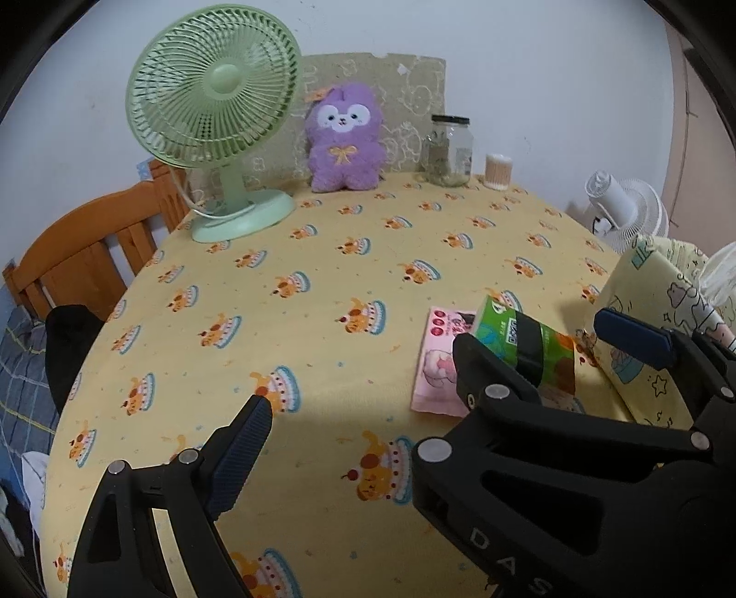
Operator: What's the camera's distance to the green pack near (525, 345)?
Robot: I'd say 14.7 centimeters.
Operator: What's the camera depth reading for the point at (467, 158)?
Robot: 43.9 centimeters, roughly.
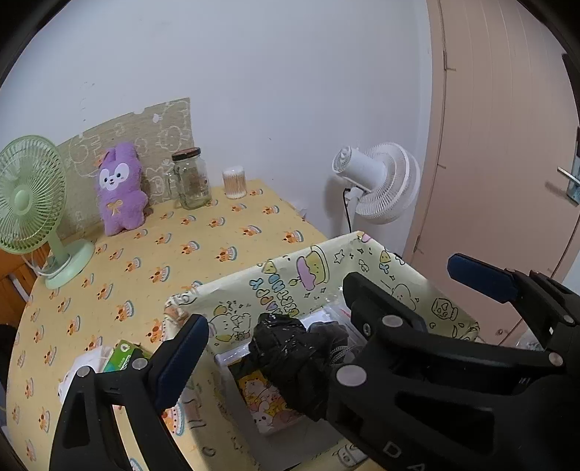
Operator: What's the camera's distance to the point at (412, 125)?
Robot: I'd say 88.0 centimeters.
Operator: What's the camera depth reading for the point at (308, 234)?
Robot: 40.3 centimeters, roughly.
